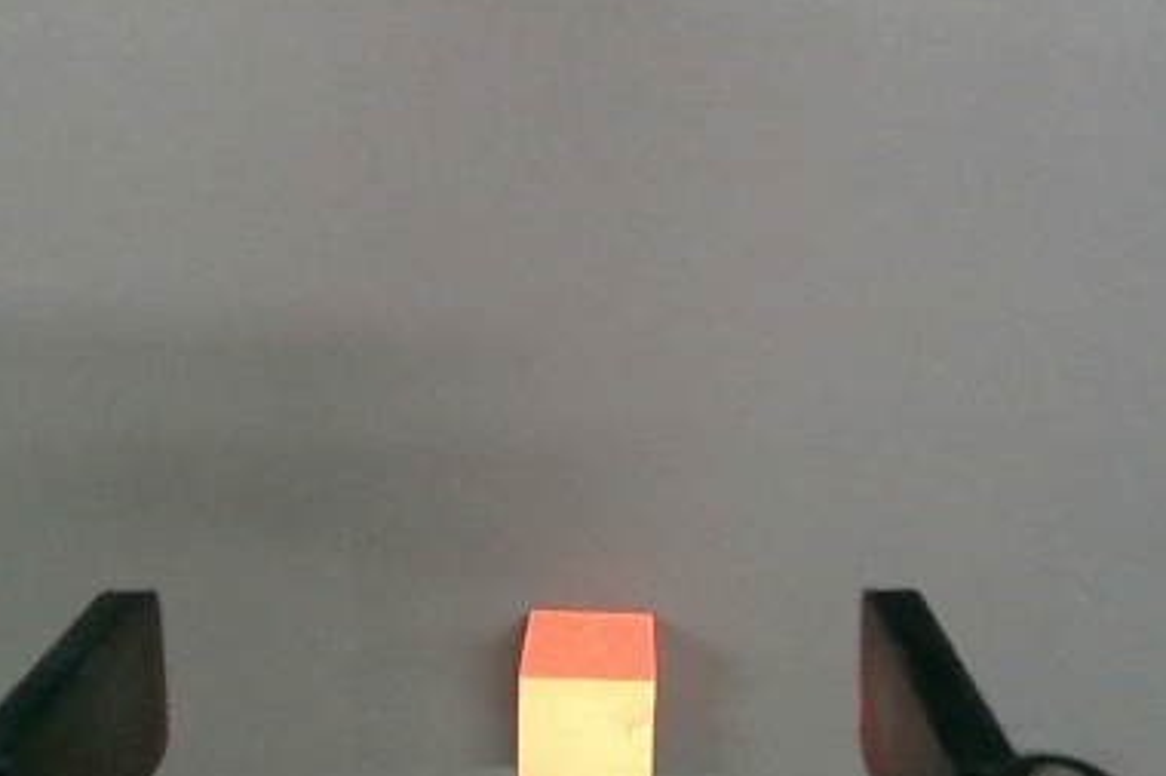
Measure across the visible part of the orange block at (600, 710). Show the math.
Physical size ≈ 5.8 cm
Edge pixels: (520, 710), (652, 710)
Apparent size = 652 − 520 = 132 px
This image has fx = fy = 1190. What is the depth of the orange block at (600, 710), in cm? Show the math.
Distance = focal length × physical size / apparent size = 1190 × 5.8 / 132 = 52.3 cm
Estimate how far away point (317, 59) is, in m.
0.543
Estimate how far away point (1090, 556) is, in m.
0.560
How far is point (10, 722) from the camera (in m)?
0.118
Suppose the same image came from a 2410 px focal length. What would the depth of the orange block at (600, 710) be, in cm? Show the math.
Distance = focal length × physical size / apparent size = 2410 × 5.8 / 132 = 105.9 cm
